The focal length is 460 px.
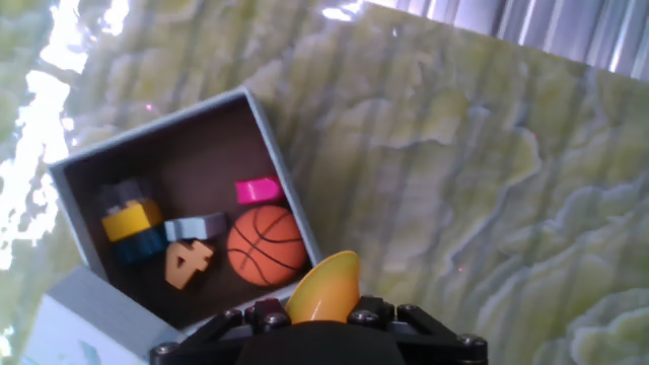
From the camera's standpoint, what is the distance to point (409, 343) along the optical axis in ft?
0.406

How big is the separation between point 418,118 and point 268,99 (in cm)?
12.5

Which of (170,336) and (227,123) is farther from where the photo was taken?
(227,123)

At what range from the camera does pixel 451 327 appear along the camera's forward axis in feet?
1.272

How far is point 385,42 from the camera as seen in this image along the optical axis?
0.378m

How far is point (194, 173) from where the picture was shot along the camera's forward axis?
14.87 inches

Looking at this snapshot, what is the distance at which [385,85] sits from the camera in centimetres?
37.9

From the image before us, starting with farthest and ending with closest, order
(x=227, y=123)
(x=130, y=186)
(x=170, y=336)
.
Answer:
1. (x=227, y=123)
2. (x=130, y=186)
3. (x=170, y=336)

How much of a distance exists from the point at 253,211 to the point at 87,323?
0.128 meters

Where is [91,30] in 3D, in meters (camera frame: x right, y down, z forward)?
(-0.191, -0.120, 0.374)

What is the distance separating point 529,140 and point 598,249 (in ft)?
0.359

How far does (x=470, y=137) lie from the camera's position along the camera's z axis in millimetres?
381

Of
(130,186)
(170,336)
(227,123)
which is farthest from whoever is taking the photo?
(227,123)

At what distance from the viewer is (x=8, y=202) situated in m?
0.379

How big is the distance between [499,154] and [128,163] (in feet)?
1.000

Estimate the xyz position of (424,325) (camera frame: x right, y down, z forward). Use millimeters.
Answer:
(30, 46, 142)

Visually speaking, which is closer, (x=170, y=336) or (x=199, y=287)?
(x=170, y=336)

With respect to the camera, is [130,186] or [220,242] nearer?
[130,186]

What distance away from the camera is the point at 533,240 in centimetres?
38.5

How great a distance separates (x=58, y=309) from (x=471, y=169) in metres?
0.314

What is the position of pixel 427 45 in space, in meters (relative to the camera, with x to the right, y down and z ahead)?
(0.082, -0.110, 0.378)

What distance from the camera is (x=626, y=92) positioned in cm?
38.2

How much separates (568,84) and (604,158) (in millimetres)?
69
